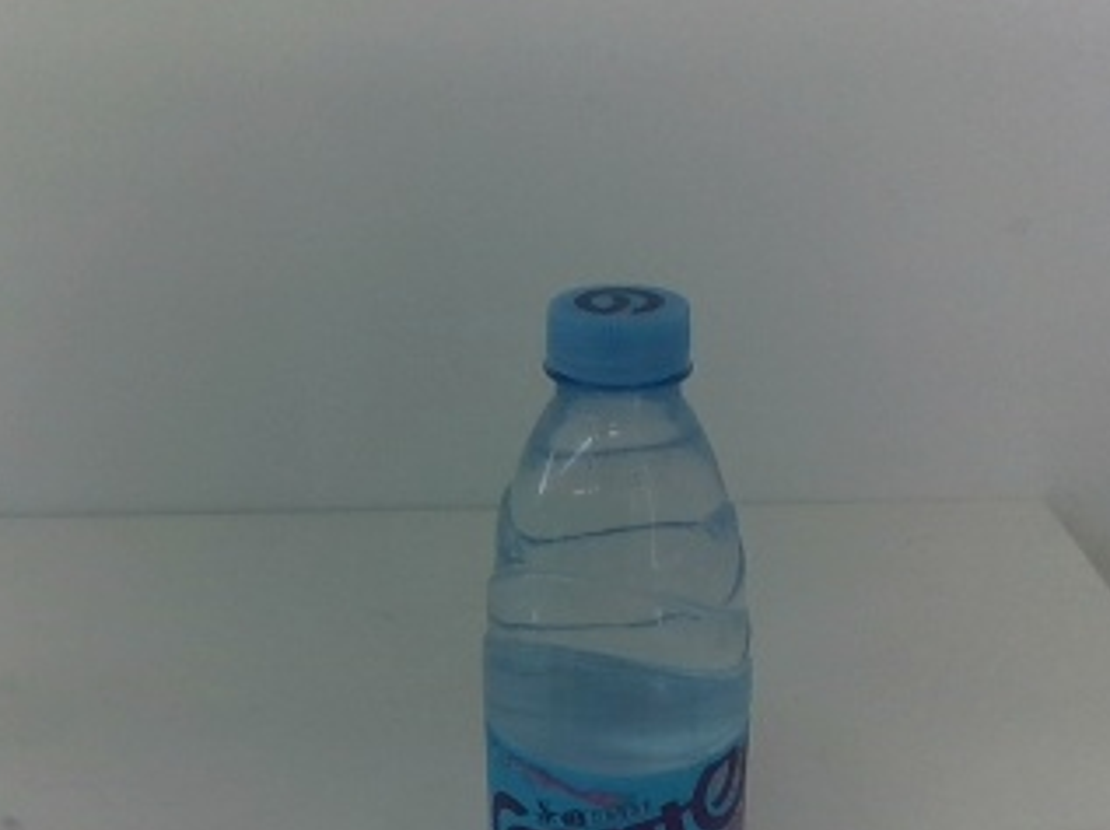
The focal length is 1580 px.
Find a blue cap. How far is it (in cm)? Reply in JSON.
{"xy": [614, 323], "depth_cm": 33.7}
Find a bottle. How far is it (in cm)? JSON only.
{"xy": [614, 590], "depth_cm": 35.4}
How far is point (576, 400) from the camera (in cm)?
34.9
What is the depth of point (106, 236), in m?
0.614
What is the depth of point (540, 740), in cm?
36.7
